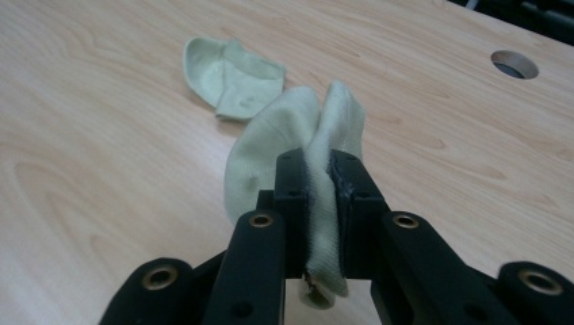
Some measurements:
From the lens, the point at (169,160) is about 223 millimetres away.
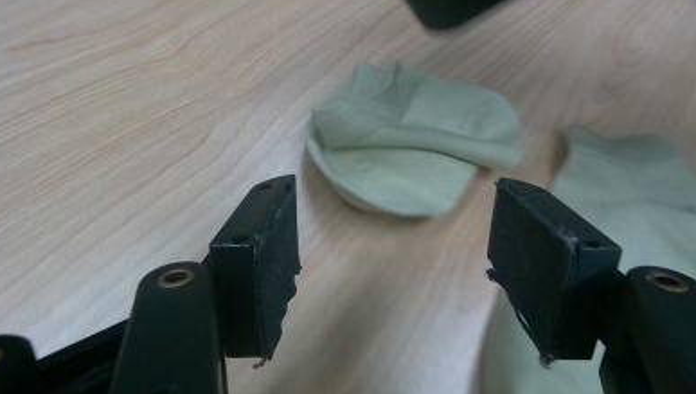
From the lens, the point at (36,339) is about 128 millimetres away.
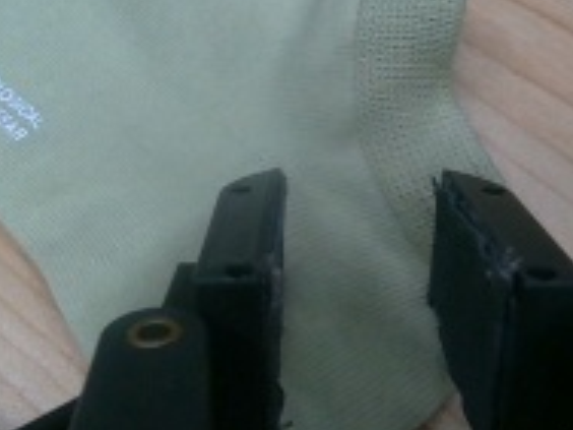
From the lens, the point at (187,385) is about 61 millimetres away.
